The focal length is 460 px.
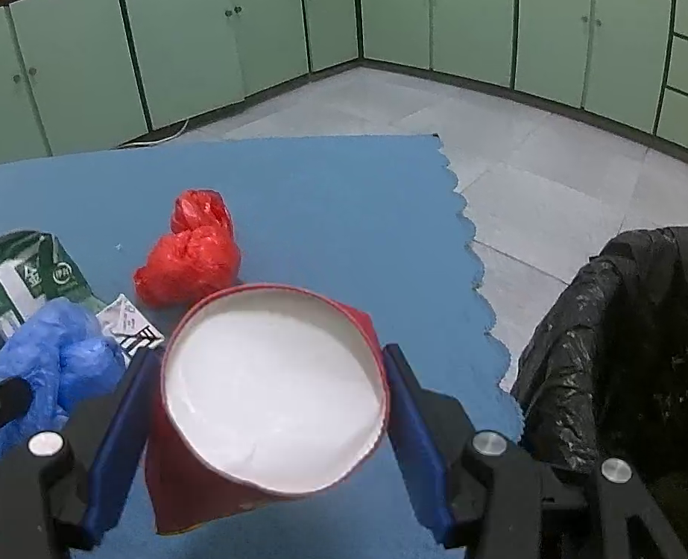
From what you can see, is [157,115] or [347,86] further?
[347,86]

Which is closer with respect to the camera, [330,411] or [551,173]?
[330,411]

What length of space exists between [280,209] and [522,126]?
1683mm

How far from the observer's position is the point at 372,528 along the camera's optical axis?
0.551ft

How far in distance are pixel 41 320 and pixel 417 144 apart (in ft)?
1.146

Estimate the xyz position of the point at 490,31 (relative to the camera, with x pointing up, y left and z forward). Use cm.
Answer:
(111.4, -72.4, 181.9)

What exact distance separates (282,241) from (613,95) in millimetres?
1919

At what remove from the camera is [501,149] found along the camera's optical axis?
1.555 metres

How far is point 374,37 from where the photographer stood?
2257 millimetres

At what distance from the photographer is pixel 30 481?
0.185ft

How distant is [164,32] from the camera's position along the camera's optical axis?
147.0 cm

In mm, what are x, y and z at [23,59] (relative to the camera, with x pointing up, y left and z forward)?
(735, 1052, 1118)

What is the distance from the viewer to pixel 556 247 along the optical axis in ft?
3.681

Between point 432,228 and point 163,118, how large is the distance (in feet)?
5.475

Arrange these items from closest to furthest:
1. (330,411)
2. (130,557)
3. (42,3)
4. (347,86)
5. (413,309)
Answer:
1. (330,411)
2. (130,557)
3. (413,309)
4. (42,3)
5. (347,86)

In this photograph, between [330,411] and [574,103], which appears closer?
[330,411]

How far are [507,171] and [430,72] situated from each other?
103.4 cm

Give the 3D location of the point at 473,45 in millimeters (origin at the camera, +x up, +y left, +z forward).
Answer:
(1087, -659, 1922)

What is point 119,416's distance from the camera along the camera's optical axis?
0.262 feet

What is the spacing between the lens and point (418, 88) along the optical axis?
2087 millimetres

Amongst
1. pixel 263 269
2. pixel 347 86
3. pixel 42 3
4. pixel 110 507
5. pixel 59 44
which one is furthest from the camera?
pixel 347 86

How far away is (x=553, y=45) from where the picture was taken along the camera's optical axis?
1.661m

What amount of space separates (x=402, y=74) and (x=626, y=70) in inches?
47.50
